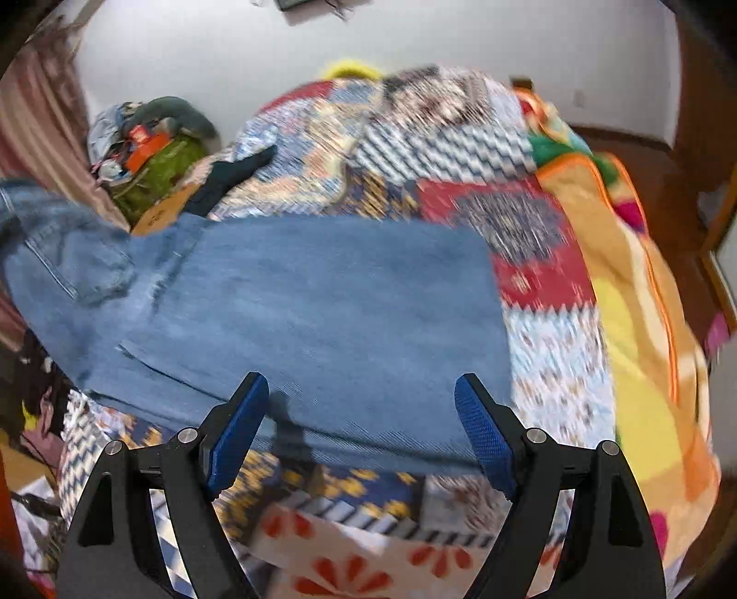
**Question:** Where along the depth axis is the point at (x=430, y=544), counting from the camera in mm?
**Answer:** 91 mm

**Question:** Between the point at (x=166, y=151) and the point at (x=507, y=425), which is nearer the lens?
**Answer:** The point at (x=507, y=425)

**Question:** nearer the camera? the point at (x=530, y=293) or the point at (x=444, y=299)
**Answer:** The point at (x=444, y=299)

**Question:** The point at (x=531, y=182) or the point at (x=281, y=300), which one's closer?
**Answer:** The point at (x=281, y=300)

